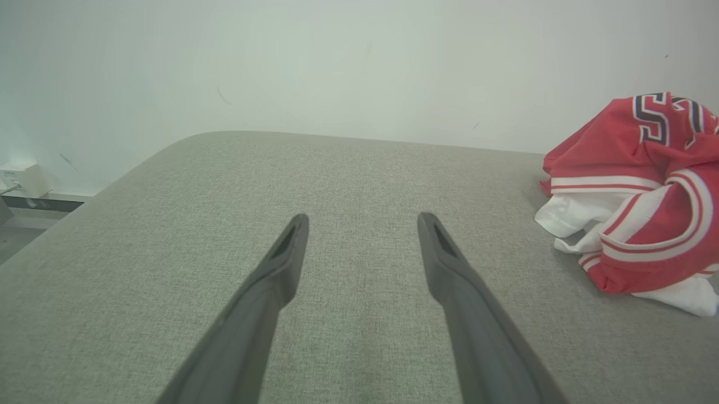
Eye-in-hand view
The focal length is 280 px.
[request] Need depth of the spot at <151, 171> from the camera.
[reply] Roughly 34.4 centimetres
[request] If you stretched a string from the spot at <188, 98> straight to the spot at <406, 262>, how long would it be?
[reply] Roughly 63.8 centimetres
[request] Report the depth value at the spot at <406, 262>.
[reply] Roughly 23.1 centimetres
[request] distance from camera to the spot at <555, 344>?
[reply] Roughly 18.7 centimetres
